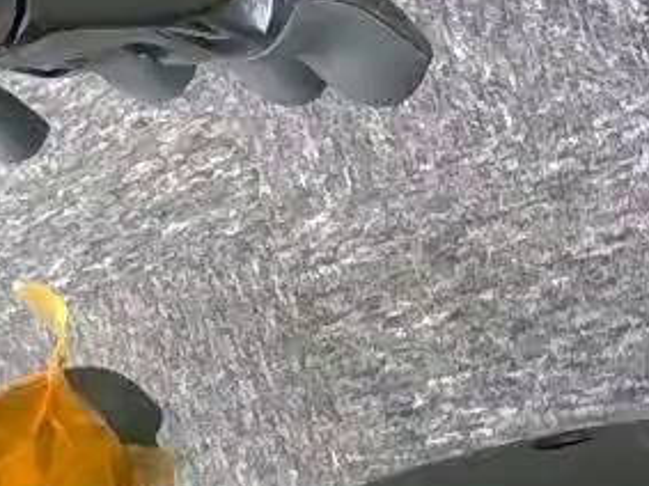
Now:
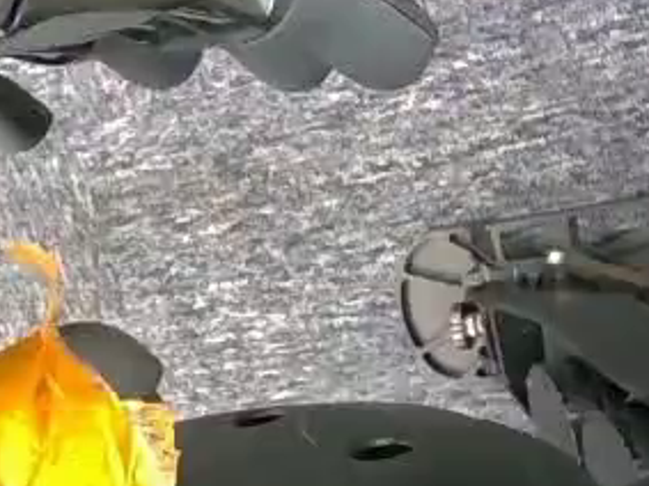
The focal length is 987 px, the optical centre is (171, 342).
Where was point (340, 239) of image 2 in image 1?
[574, 320]
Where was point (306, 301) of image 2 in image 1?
[539, 392]
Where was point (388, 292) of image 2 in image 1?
[637, 375]
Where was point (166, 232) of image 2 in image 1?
[377, 328]
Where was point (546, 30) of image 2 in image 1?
out of view
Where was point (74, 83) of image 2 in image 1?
[270, 182]
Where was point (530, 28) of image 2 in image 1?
out of view
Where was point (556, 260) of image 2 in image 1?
out of view
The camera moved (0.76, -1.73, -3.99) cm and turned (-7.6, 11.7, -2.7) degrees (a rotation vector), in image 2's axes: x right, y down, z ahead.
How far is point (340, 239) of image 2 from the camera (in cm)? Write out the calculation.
Match in image 1: (574, 320)
Lens distortion: small
Corrected for the turn = (574, 320) rotated by (7.6, -11.7, 2.7) degrees = (360, 206)
Disparity in y = 206 - 239 = -33 px
Pixels from centre = 206 - 342 = -136 px
Depth = (focal length · move down - pixels from centre · move ahead) / disparity = (987 · (-1.73) - (-136) · (-3.99)) / (-33) = (-1707.51 - 542.64) / (-33) = -2250.15 / (-33) = 68.2 cm
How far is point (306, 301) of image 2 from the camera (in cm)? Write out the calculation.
Match in image 1: (539, 392)
Lens distortion: small
Corrected for the turn = (539, 392) rotated by (7.6, -11.7, 2.7) degrees = (323, 273)
Disparity in y = 273 - 301 = -28 px
Pixels from centre = 273 - 342 = -69 px
Depth = (focal length · move down - pixels from centre · move ahead) / disparity = (987 · (-1.73) - (-69) · (-3.99)) / (-28) = (-1707.51 - 275.31) / (-28) = -1982.82 / (-28) = 70.8 cm
